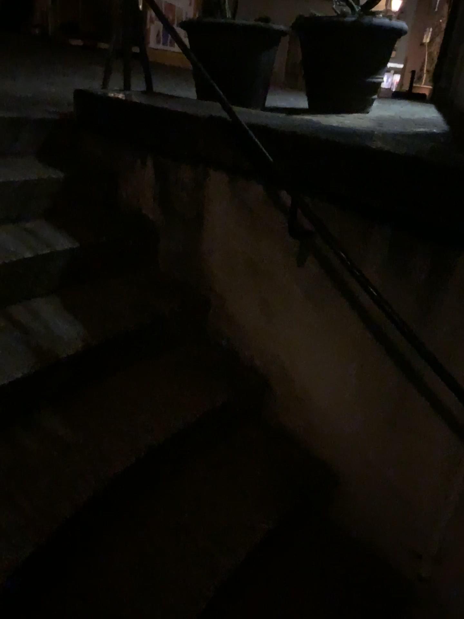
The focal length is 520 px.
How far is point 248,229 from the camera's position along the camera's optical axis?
1.69 metres

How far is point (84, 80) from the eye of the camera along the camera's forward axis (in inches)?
162

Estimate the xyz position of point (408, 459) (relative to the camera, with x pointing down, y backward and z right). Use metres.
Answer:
(0.44, -1.44, 0.50)

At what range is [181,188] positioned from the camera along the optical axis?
1.91 meters

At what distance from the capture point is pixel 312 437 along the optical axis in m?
1.70

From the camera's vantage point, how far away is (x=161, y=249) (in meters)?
2.07

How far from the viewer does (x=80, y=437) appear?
4.61ft

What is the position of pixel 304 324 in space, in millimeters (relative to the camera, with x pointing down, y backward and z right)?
(66, -1604, 228)

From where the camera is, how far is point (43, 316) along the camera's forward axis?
64.2 inches

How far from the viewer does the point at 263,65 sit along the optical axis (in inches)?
92.2

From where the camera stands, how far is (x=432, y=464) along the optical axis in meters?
1.39

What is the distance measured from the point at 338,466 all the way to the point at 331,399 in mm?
229

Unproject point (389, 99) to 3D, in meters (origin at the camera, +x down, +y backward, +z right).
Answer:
(-1.34, -3.38, 1.04)

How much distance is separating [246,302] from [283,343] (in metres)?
0.20
